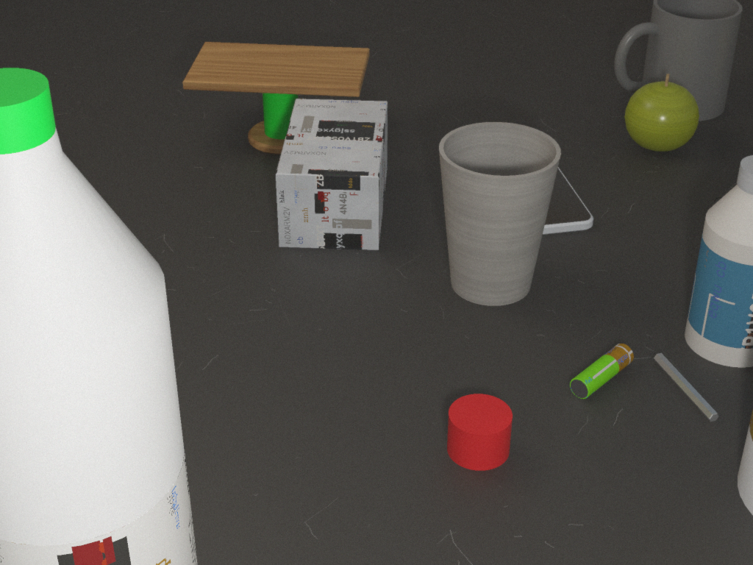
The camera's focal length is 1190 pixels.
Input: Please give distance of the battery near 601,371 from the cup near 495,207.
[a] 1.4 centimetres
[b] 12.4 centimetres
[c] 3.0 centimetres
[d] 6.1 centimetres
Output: b
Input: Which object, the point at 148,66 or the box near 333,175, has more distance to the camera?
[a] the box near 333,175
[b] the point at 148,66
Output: b
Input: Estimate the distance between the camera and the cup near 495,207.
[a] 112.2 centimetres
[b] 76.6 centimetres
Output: b
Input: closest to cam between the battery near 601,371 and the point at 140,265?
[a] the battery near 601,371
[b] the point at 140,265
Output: b
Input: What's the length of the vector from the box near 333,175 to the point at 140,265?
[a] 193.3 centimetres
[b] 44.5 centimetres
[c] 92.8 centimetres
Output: b
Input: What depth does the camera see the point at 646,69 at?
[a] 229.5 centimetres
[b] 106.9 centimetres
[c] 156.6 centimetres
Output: b
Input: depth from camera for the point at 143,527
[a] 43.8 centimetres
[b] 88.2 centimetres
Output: a
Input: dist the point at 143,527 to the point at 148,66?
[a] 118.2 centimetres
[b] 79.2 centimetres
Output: b
